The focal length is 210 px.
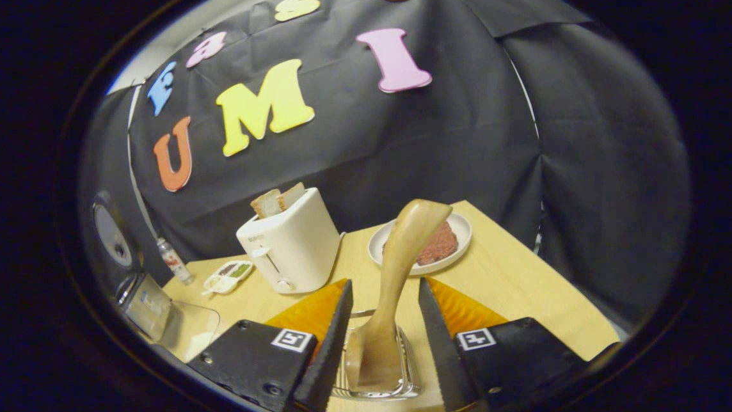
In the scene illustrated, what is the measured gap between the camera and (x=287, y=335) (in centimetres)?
6.7

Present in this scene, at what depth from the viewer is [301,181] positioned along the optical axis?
609mm

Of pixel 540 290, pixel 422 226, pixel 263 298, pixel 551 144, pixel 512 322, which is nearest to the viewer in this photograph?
pixel 512 322

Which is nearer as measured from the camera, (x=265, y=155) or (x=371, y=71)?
(x=371, y=71)

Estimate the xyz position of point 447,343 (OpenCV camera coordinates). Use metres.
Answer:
(0.034, 0.069, 0.066)

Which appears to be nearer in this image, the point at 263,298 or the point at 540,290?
the point at 540,290

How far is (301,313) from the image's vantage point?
97mm

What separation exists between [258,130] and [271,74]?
0.237 meters

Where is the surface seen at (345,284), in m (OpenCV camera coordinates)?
(-0.016, 0.066, 0.142)

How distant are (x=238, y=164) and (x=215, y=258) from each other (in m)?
0.469

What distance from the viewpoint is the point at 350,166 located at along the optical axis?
59.2 centimetres

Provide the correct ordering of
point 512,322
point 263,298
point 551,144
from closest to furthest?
point 512,322 < point 263,298 < point 551,144

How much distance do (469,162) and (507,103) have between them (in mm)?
288

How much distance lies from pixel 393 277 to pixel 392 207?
515 mm

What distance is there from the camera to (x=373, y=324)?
12.7 cm

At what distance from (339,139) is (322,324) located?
0.563 m

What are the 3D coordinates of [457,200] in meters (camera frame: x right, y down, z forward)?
(0.296, -0.019, 0.619)

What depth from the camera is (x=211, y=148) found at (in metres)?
0.568

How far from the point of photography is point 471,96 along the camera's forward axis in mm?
497

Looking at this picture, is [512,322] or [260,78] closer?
[512,322]

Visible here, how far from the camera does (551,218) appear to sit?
57.9 centimetres

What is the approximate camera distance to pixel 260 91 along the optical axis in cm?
53.2

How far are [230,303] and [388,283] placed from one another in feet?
1.429
